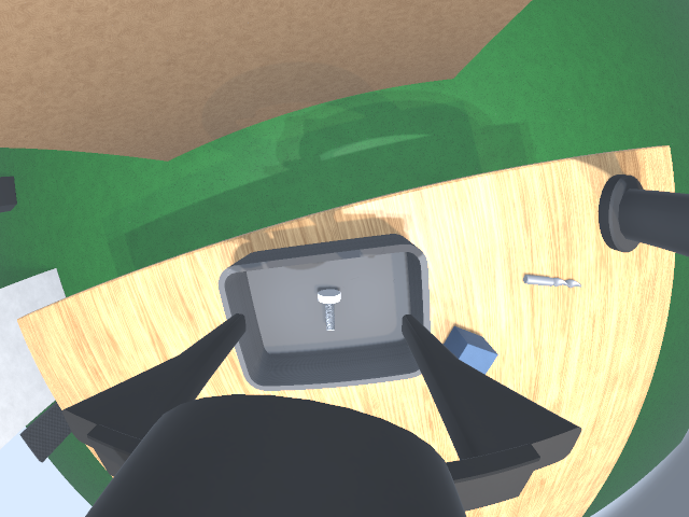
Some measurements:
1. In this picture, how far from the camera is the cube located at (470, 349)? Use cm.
approx. 22.5 cm
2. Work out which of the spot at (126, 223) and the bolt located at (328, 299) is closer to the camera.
the bolt located at (328, 299)
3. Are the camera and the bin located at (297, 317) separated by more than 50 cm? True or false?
false
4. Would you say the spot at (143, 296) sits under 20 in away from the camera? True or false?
true
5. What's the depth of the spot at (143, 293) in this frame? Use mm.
approx. 257 mm
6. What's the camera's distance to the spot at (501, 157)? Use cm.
approx. 94.7 cm
